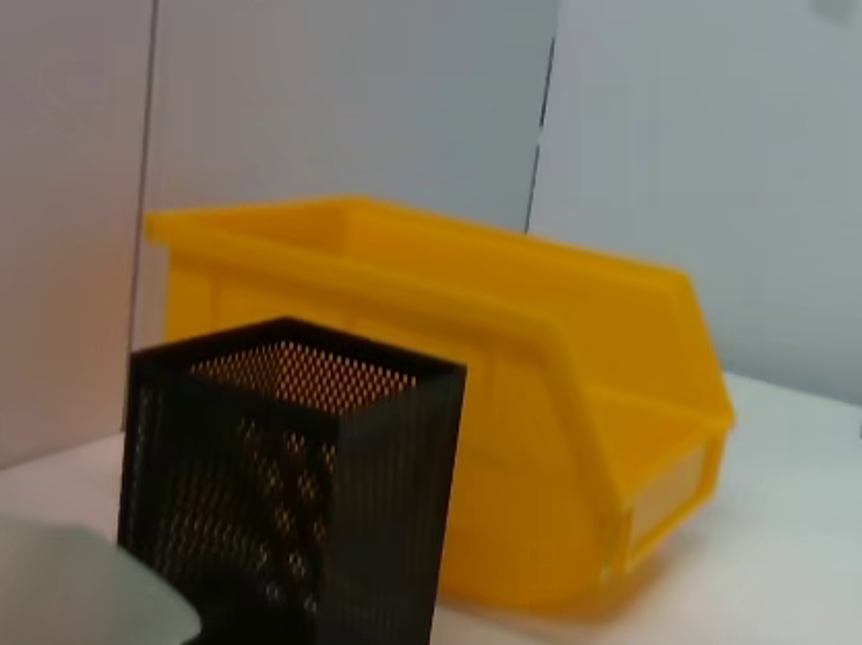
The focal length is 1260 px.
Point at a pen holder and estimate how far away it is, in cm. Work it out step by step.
Pixel: (286, 536)
Opposite edges: (119, 525), (438, 569)
Size in the image = √((438 − 119)² + (569 − 525)²) = 322 px
True size ≈ 9.7 cm
Distance from the camera = focal length × true size / size in the image = 1260 × 9.7 / 322 = 38.0 cm
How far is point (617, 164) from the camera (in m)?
0.947
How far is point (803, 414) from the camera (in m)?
0.825
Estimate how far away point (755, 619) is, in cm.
51.6
